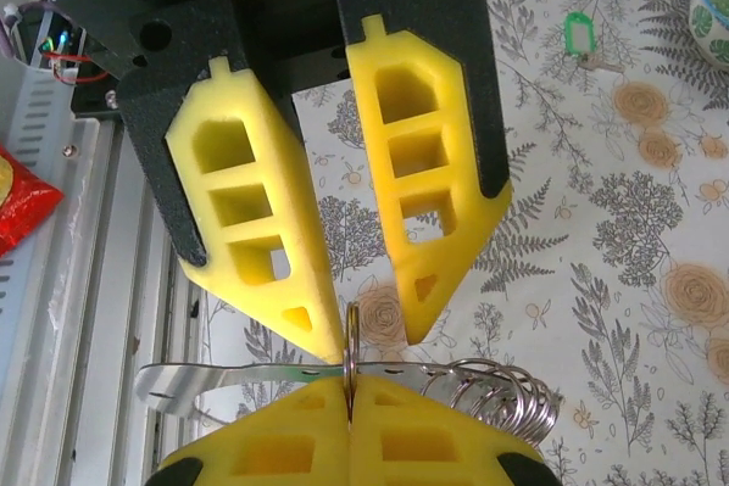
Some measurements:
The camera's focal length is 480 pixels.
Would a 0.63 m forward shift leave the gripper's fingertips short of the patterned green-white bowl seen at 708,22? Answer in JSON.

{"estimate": false}

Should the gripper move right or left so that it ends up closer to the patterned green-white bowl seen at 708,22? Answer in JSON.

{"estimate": "right"}

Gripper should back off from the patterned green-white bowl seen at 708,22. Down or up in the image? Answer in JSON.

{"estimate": "down"}

